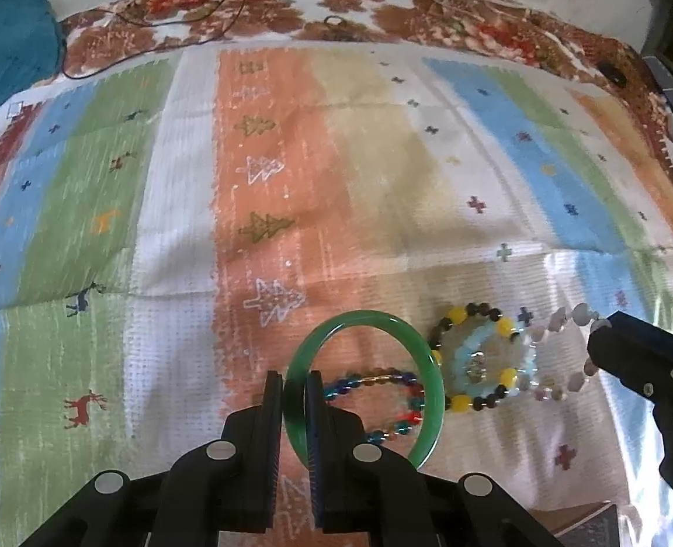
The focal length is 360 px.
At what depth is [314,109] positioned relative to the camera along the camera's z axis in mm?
369

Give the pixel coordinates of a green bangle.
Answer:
(403, 329)

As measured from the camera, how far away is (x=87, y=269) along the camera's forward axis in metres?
0.233

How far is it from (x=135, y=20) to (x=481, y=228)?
0.723 meters

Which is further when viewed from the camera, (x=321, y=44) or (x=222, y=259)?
(x=321, y=44)

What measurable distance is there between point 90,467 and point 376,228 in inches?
10.67

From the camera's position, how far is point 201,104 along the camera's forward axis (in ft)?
1.171

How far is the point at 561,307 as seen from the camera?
0.868 ft

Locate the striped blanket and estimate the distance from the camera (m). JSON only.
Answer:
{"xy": [170, 214], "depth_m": 0.271}

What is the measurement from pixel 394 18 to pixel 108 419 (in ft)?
2.446

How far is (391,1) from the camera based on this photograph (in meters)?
0.580

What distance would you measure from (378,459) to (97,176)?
356mm

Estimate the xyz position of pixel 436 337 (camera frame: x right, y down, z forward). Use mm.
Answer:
(70, 43, 240)

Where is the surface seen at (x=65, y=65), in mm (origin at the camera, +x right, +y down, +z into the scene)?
(-467, -393, 426)

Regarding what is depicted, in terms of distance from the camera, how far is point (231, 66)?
0.411m

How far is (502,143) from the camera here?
382mm

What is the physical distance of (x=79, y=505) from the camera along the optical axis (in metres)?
0.044

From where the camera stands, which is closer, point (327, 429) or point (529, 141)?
point (327, 429)
